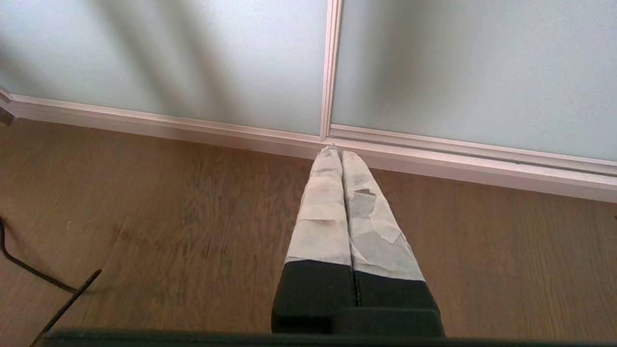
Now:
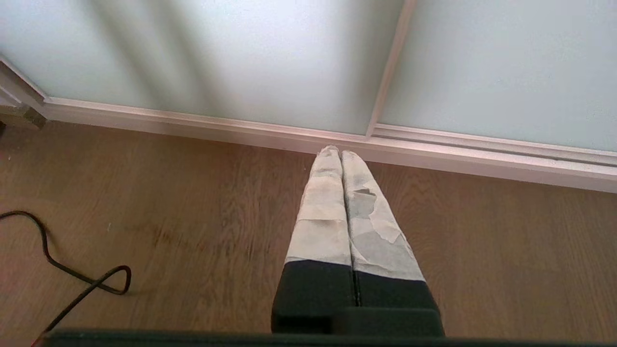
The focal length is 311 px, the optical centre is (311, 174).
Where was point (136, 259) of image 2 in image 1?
[93, 257]
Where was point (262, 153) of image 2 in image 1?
[227, 152]
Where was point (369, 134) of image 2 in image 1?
[324, 134]
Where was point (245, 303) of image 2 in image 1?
[198, 302]
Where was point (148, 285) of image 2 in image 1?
[103, 282]
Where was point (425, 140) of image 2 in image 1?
[384, 142]
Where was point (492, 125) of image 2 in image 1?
[447, 127]
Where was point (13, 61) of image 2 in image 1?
out of view
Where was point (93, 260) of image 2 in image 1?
[51, 257]
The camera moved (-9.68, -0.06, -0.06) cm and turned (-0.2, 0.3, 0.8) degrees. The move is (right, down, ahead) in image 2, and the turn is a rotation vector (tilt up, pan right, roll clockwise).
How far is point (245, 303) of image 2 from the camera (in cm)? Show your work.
Same point in image 1: (198, 302)
Lens distortion: small
Without the rotation = (198, 302) rotated by (0.2, -0.3, -0.8) degrees = (198, 303)
Shift in x = 198 − 245 = -47 px
Pixels from centre = 198 − 311 = -113 px
Depth = (focal length × move right − pixels from centre × move ahead) ÷ shift = (311 × (-9.68) − (-113) × (-0.06)) ÷ (-47) = (-3010.48 − 6.78) ÷ (-47) = -3017.26 ÷ (-47) = 64.2 cm
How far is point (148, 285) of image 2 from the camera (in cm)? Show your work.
Same point in image 1: (103, 282)
Lens distortion: small
Without the rotation = (103, 282) rotated by (0.2, -0.3, -0.8) degrees = (102, 284)
Shift in x = 102 − 148 = -46 px
Pixels from centre = 102 − 311 = -209 px
Depth = (focal length × move right − pixels from centre × move ahead) ÷ shift = (311 × (-9.68) − (-209) × (-0.06)) ÷ (-46) = (-3010.48 − 12.54) ÷ (-46) = -3023.02 ÷ (-46) = 65.7 cm
